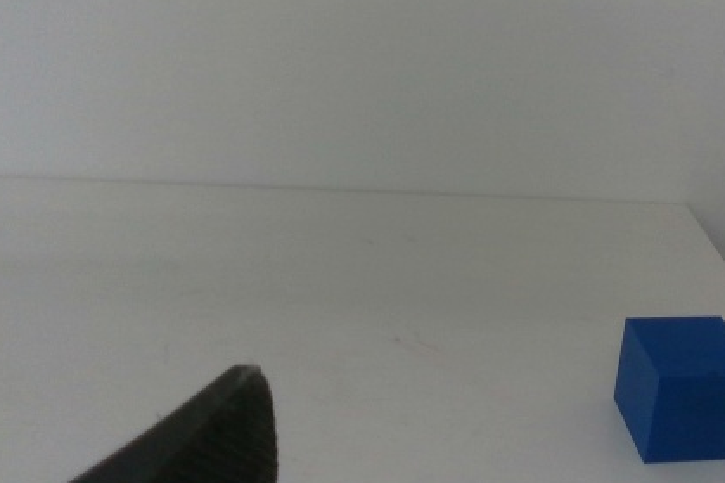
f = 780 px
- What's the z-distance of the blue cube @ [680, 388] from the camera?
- 0.356m
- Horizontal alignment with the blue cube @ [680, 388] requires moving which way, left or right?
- right
